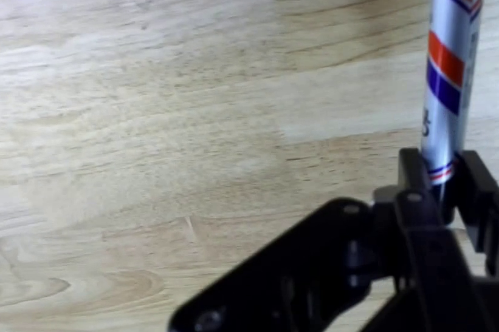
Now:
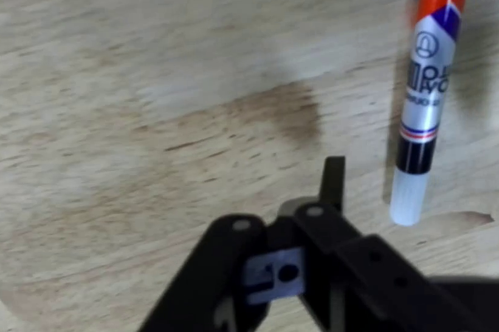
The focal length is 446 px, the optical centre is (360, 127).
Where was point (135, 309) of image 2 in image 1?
[255, 246]
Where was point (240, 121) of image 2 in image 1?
[326, 151]
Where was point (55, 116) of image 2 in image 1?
[238, 134]
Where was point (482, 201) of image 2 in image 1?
hidden
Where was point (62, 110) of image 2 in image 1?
[242, 132]
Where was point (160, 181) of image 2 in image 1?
[280, 175]
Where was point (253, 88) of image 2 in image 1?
[335, 135]
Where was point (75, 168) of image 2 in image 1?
[241, 161]
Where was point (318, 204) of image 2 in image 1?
on the gripper
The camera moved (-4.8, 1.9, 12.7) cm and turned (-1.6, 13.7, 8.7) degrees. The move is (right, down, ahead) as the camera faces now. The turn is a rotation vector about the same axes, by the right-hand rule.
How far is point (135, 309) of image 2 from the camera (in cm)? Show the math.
In image 1: (255, 246)
Lens distortion: small
Without the rotation = (255, 246) rotated by (1.6, -13.7, -8.7) degrees = (156, 266)
Disparity in y = 266 - 309 = -43 px
Pixels from centre = 266 - 127 = 139 px
Depth = (focal length · move down - pixels from centre · move ahead) / disparity = (446 · 1.9 - 139 · 12.7) / (-43) = (847.4 - 1765.3) / (-43) = -917.9 / (-43) = 21.3 cm
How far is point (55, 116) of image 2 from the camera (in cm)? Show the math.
In image 1: (238, 134)
Lens distortion: small
Without the rotation = (238, 134) rotated by (1.6, -13.7, -8.7) degrees = (115, 151)
Disparity in x = 115 - 55 = 60 px
Pixels from centre = 115 - 360 = -245 px
Depth = (focal length · move right - pixels from centre · move ahead) / disparity = (446 · (-4.8) - (-245) · 12.7) / 60 = (-2140.8 - (-3111.5)) / 60 = 970.7 / 60 = 16.2 cm
